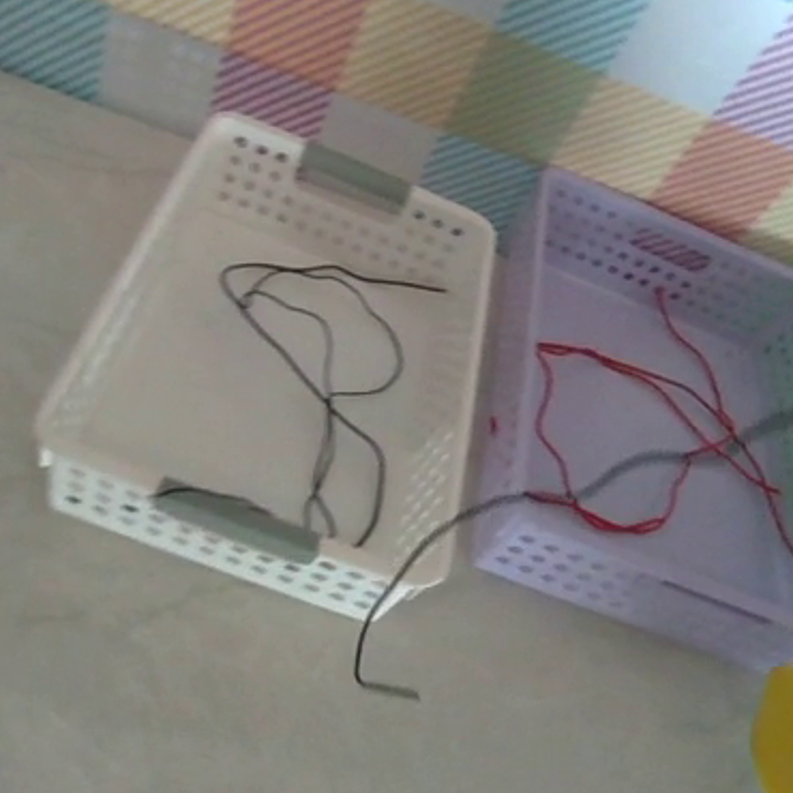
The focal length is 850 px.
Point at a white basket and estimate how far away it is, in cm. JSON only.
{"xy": [172, 393], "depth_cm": 51.4}
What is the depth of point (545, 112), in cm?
62.6
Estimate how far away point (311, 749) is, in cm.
41.9
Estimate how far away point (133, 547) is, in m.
0.453
